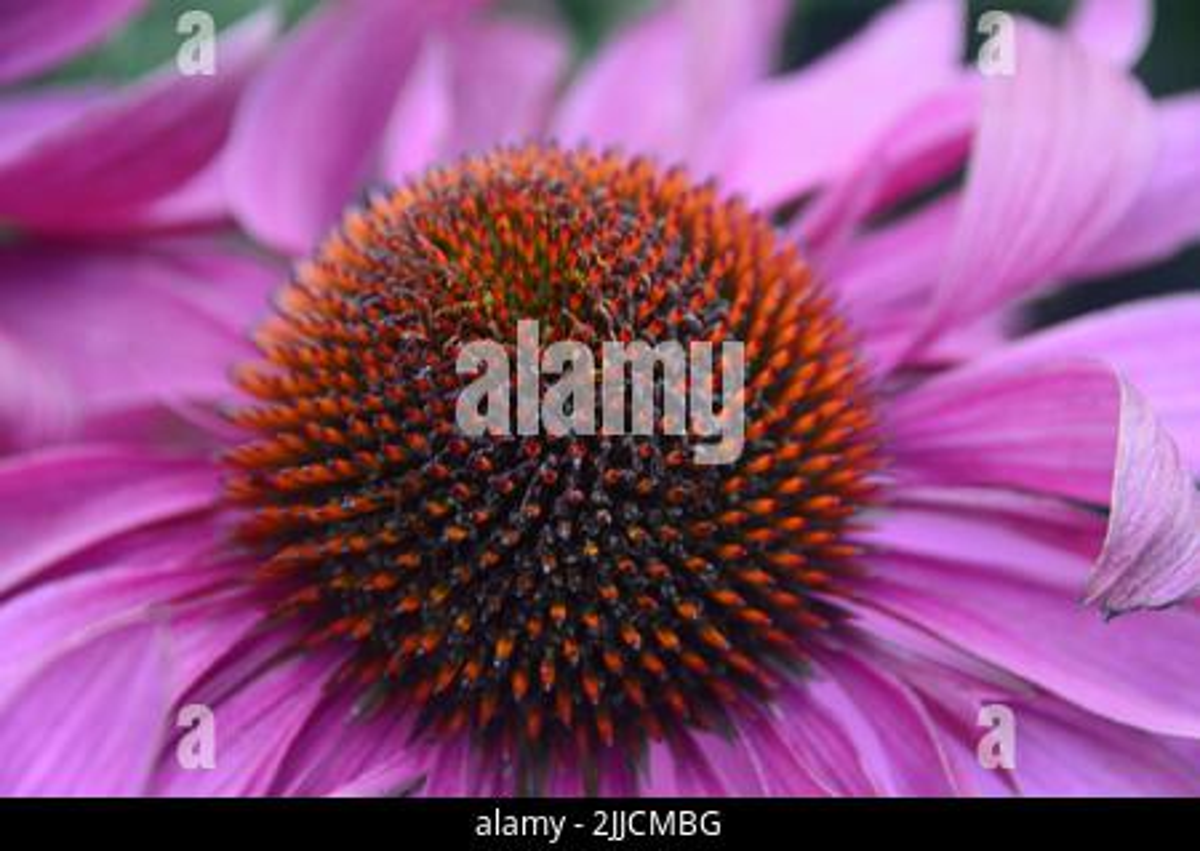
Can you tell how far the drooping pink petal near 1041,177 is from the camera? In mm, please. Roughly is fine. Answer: 142mm
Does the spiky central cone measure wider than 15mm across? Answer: Yes
